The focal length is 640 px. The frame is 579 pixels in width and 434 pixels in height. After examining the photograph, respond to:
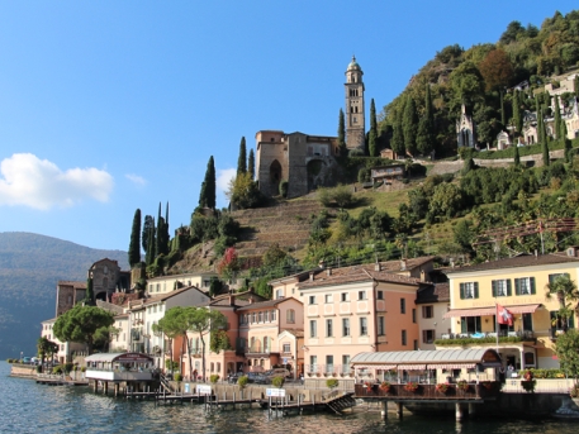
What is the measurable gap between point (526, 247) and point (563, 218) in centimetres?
856

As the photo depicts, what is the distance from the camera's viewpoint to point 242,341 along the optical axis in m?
66.1

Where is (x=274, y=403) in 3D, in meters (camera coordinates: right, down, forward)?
(-1.11, 13.65, 46.47)

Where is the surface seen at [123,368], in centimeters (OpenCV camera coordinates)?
(-1757, 1612, 6758)

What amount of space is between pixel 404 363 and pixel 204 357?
3161 centimetres

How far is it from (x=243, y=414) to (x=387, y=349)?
12.0 meters

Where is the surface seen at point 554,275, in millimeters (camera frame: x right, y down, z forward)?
(18711, 4129, 44671)

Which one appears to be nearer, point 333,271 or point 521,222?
point 333,271

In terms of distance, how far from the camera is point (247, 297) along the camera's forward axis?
7448 cm

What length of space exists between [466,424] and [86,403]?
38.0m

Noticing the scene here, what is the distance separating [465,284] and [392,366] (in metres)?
11.7

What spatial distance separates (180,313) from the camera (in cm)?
6584

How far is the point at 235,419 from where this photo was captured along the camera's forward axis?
1698 inches

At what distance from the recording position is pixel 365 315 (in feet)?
164

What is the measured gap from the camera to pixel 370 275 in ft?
166

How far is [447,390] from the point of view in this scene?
3635 cm

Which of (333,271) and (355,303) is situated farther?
(333,271)

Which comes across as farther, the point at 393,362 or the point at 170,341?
the point at 170,341

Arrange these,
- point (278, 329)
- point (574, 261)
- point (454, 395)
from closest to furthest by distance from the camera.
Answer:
point (454, 395)
point (574, 261)
point (278, 329)

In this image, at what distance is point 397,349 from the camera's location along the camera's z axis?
50.0m

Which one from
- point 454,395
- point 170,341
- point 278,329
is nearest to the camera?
point 454,395

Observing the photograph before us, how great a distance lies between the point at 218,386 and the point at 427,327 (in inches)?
732

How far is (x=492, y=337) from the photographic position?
148 ft
